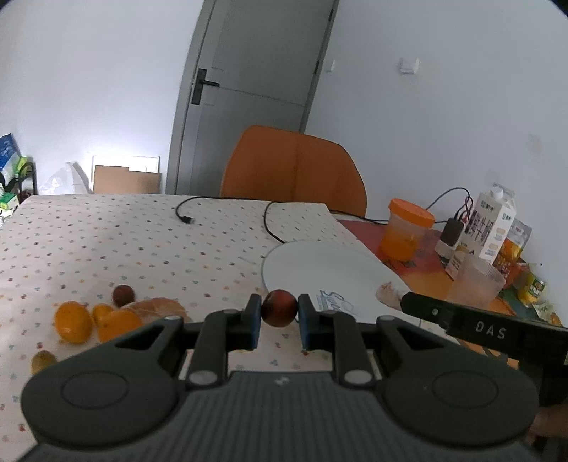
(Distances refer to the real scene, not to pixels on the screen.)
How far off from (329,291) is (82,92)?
177.4cm

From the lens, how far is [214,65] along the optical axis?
1.34m

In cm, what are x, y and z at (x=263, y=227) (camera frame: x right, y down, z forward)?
(-3.3, -1.8, 48.0)

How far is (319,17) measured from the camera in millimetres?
1360

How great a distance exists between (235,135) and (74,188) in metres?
1.08

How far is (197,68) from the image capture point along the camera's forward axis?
1.31 metres

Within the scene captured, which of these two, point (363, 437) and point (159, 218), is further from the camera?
point (159, 218)

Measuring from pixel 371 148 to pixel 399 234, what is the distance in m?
0.85

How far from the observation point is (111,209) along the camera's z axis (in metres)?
0.40

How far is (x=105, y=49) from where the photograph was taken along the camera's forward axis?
3.318 feet

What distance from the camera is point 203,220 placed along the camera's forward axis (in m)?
0.45

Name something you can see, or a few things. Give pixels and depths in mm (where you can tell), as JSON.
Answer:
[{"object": "dotted tablecloth", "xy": [142, 242], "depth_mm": 345}, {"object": "small yellow-green fruit", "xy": [43, 359]}, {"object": "small dark-red fruit", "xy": [279, 307], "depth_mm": 141}, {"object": "dark round fruit", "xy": [123, 294], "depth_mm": 233}]

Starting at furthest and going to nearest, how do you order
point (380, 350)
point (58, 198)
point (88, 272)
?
1. point (58, 198)
2. point (88, 272)
3. point (380, 350)

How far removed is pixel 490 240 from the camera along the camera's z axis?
411 mm

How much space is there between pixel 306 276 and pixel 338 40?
172.3 cm

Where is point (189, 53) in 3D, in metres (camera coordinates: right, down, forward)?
(-0.559, -1.106, 1.235)

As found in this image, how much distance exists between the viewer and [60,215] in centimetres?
33.9

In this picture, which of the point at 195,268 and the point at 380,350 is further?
the point at 195,268
